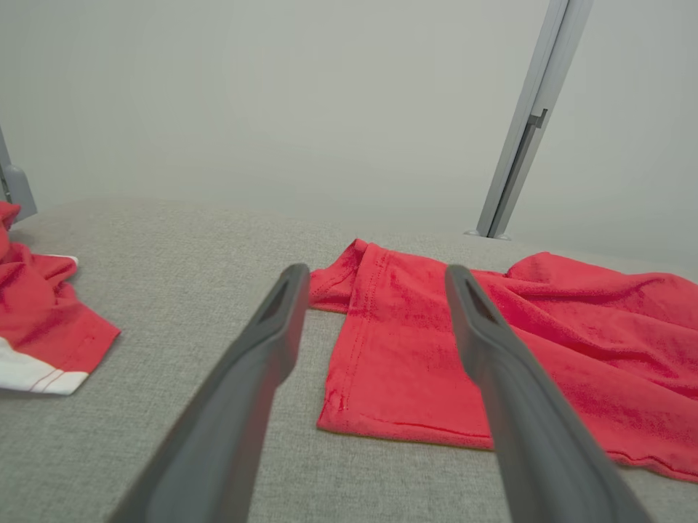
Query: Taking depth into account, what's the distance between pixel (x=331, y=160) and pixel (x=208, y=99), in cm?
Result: From pixel (x=331, y=160) to pixel (x=208, y=99) it is 24.4 centimeters.
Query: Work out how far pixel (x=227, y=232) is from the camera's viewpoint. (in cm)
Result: Pixel (x=227, y=232) appears at a camera distance of 38.0 centimeters.
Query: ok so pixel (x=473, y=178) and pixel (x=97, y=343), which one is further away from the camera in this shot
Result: Comparing pixel (x=97, y=343) and pixel (x=473, y=178), the more distant object is pixel (x=473, y=178).
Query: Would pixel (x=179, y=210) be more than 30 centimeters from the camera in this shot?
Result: yep
